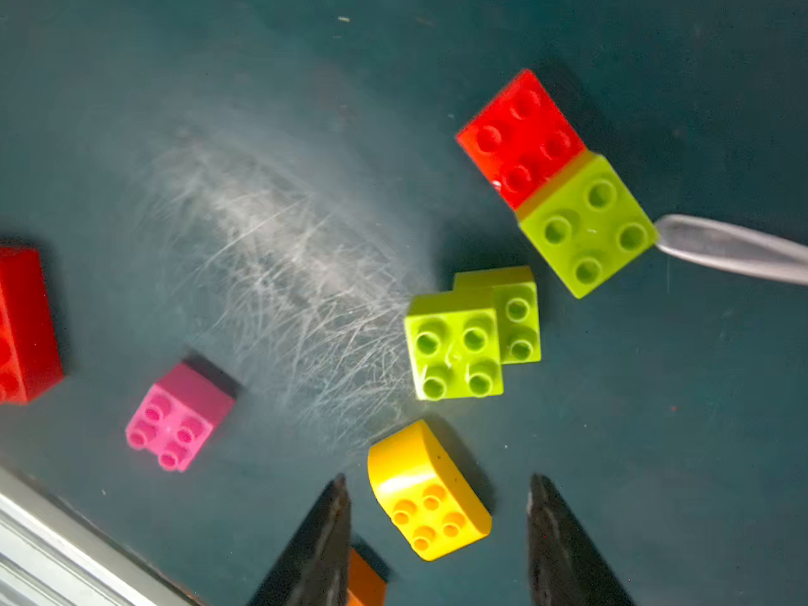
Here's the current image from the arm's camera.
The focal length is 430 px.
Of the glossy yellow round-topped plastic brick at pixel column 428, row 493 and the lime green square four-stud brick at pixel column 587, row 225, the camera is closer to the lime green square four-stud brick.
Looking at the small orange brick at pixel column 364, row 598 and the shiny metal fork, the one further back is the small orange brick.
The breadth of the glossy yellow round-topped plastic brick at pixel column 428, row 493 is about 37 mm.
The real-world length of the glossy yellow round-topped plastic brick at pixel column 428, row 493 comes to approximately 59 mm.
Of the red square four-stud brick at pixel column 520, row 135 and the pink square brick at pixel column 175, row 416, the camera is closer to the red square four-stud brick.
